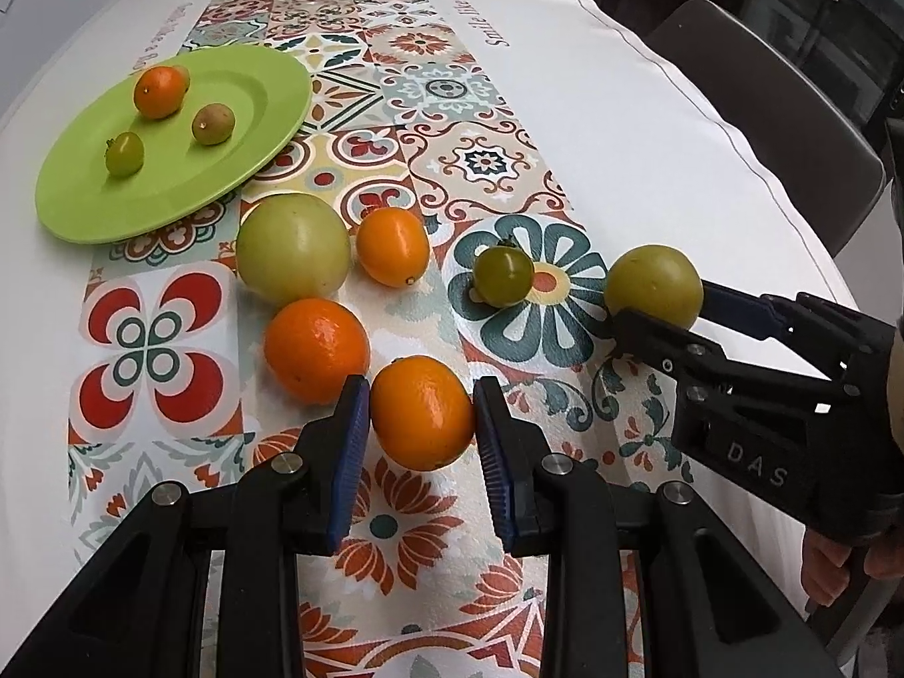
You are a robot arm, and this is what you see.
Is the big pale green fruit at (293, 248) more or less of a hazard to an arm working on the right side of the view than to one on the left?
less
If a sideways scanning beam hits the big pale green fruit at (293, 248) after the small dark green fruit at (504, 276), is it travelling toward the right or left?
left
